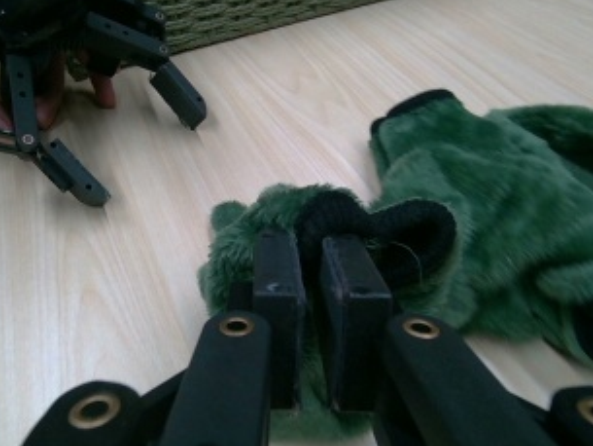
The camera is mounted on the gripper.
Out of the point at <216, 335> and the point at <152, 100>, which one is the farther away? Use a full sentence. In terms of distance to the camera, between the point at <216, 335> and the point at <152, 100> the larger belongs to the point at <152, 100>.
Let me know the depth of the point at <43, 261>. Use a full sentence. Seen from the camera, the point at <43, 261> lies at a depth of 0.211 m.
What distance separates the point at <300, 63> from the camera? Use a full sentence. Seen from the camera, the point at <300, 63> lies at a depth of 0.329 m.
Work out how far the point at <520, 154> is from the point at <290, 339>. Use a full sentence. From the point at <520, 154> to the point at <290, 339> it is 0.176 m.
